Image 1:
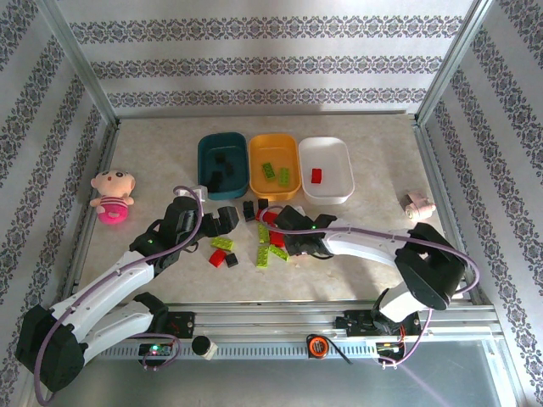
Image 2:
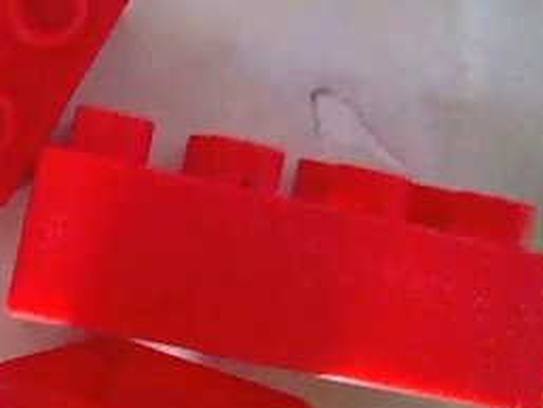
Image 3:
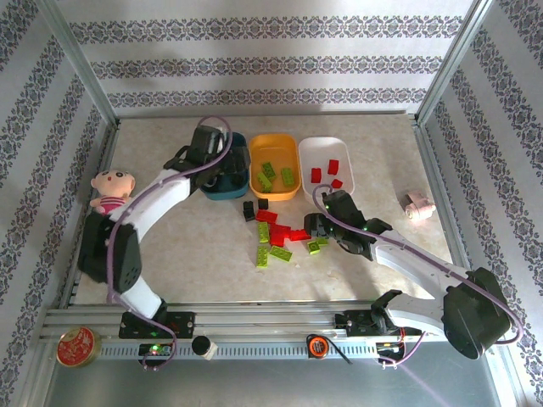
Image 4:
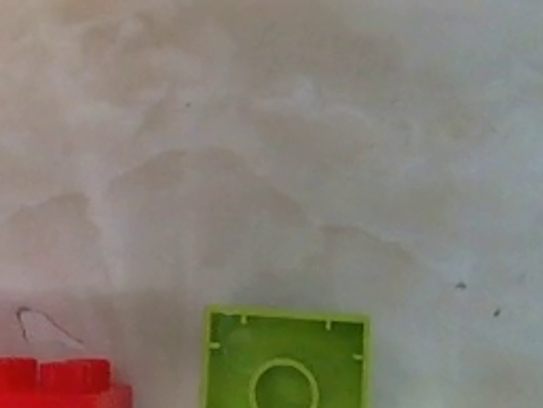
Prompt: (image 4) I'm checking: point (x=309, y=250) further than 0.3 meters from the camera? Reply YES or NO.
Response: NO.

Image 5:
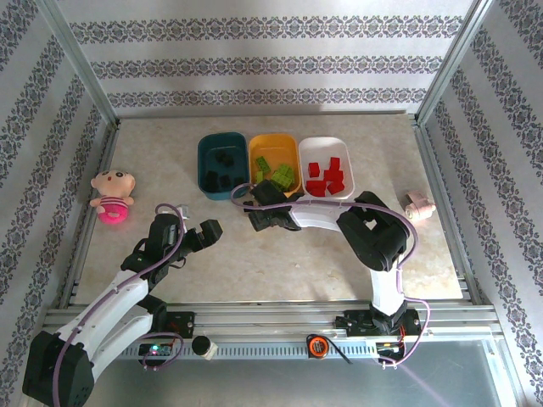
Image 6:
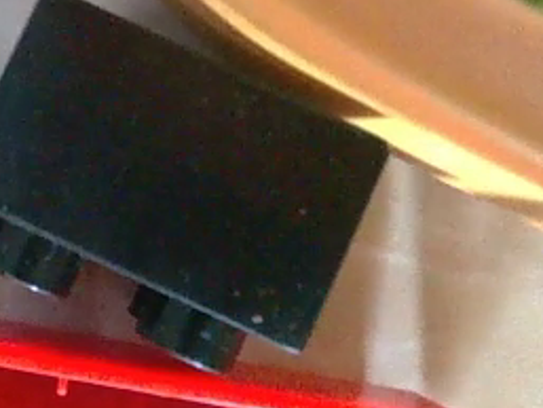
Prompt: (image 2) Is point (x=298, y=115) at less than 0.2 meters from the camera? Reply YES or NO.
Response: YES.

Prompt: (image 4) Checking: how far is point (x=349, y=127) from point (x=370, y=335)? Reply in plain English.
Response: The distance is about 0.045 meters.

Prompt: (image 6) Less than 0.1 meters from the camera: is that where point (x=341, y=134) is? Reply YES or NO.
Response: YES.

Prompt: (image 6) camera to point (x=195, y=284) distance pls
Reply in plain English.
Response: Its depth is about 0.067 meters.

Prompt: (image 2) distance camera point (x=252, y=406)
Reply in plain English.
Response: It's roughly 0.103 meters from the lens.

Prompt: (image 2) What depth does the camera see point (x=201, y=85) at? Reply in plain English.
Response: I'd estimate 0.122 meters.

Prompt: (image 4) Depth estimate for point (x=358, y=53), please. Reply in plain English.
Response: About 0.184 meters from the camera.

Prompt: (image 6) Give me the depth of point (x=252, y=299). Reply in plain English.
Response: I'd say 0.068 meters.

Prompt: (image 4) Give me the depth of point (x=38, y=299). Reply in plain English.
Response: 0.181 meters, roughly.

